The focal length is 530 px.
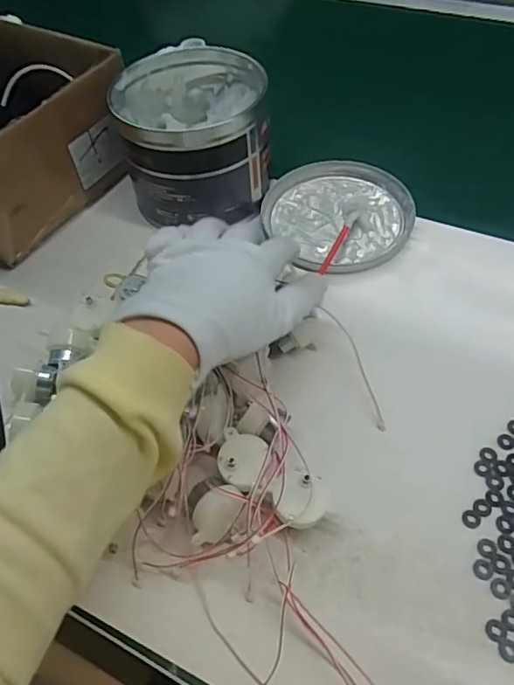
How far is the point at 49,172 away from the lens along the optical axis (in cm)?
44.6

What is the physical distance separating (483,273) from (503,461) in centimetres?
15.8

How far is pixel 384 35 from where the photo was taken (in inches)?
37.92

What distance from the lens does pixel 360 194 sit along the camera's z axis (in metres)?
0.48

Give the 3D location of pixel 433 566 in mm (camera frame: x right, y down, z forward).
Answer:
(99, 126, 298)

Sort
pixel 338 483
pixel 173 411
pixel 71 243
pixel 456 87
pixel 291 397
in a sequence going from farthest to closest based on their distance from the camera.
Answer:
pixel 456 87
pixel 71 243
pixel 291 397
pixel 338 483
pixel 173 411

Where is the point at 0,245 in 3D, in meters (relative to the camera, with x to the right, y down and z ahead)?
(-0.210, -0.079, 0.435)

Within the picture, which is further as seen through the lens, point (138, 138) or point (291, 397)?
point (138, 138)

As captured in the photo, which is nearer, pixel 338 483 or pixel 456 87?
pixel 338 483

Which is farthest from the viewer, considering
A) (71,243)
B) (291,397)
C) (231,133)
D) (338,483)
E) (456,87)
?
(456,87)

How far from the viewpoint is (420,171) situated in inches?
40.58

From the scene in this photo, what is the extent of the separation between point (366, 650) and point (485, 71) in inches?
35.35

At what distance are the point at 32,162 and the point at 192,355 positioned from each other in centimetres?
26.0

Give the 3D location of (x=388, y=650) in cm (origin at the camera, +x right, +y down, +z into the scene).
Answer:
(6.8, 15.9, 27.4)

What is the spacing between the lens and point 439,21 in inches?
34.56

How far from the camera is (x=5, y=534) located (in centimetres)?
22.6

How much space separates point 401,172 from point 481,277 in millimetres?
705

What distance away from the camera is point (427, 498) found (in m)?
0.32

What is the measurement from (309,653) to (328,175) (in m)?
0.40

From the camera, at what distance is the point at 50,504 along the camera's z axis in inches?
9.18

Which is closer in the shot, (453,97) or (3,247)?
(3,247)

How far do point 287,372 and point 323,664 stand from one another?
17.7 centimetres

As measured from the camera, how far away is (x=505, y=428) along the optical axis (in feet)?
1.12
